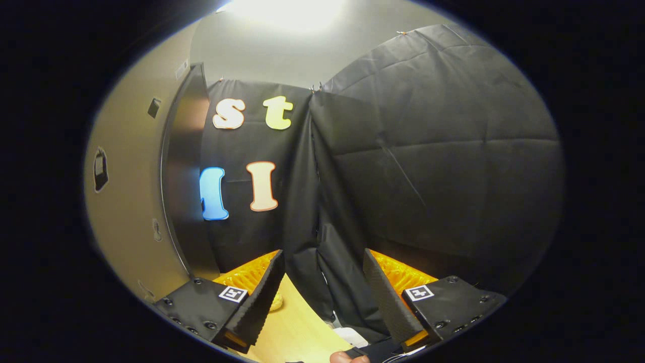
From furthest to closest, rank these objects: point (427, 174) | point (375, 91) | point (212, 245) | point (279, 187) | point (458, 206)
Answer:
1. point (279, 187)
2. point (212, 245)
3. point (375, 91)
4. point (427, 174)
5. point (458, 206)

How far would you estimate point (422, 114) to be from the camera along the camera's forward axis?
0.365 metres

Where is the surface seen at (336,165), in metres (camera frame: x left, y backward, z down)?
(-0.059, -0.737, -0.103)

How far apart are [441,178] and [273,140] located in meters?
0.846

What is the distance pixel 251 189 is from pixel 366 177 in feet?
1.953

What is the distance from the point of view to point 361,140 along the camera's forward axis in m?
0.590

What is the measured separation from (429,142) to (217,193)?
86.3 centimetres

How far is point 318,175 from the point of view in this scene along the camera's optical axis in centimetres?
91.3

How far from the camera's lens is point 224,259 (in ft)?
2.187

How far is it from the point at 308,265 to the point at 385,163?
83.6 centimetres

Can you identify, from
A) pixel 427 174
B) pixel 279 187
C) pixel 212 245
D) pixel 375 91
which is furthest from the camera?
pixel 279 187

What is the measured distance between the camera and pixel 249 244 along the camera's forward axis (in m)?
0.786

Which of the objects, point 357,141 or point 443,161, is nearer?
point 443,161

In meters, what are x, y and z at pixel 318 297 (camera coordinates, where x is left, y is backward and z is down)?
(0.038, -0.908, 0.917)

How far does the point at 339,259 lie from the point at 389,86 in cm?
95.5

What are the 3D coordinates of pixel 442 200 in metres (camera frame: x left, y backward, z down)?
(-0.312, -0.343, 0.045)

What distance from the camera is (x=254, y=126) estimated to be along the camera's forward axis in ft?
2.620

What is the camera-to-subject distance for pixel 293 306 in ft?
1.623

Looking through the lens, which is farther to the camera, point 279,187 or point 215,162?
point 279,187

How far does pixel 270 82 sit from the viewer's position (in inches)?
32.65

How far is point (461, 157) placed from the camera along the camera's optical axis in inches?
11.32

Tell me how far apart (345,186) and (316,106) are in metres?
0.612

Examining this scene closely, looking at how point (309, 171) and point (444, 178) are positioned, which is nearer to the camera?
point (444, 178)
